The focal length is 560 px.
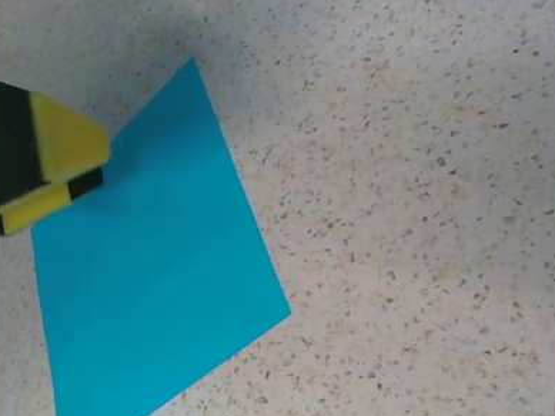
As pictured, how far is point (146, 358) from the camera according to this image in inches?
12.45

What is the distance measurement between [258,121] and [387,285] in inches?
4.93

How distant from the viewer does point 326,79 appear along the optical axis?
287 mm

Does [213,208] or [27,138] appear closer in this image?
[27,138]

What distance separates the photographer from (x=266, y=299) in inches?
10.69

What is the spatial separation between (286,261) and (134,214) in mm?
131

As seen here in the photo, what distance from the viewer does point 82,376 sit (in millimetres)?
350

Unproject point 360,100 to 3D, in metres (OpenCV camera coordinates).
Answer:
(0.040, -0.051, 0.269)

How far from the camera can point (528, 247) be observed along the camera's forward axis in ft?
0.65

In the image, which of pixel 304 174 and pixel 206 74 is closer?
pixel 304 174

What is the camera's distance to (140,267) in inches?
13.48

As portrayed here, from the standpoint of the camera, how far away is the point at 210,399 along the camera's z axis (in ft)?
0.91

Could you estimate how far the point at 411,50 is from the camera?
0.846 ft

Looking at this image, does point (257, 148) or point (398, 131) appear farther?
point (257, 148)

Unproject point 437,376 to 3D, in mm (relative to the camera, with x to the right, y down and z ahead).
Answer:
(61, 65, 206)

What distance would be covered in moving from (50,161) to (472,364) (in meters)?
0.18

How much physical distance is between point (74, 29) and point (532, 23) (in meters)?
0.38

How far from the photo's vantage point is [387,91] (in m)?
0.26

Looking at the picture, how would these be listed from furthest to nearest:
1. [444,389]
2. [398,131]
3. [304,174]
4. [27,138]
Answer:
1. [304,174]
2. [398,131]
3. [27,138]
4. [444,389]

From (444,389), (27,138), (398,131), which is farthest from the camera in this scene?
(398,131)

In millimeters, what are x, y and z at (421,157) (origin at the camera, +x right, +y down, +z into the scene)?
(62, -22, 239)

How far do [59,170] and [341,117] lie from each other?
12.8 centimetres

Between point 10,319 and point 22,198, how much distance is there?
238mm
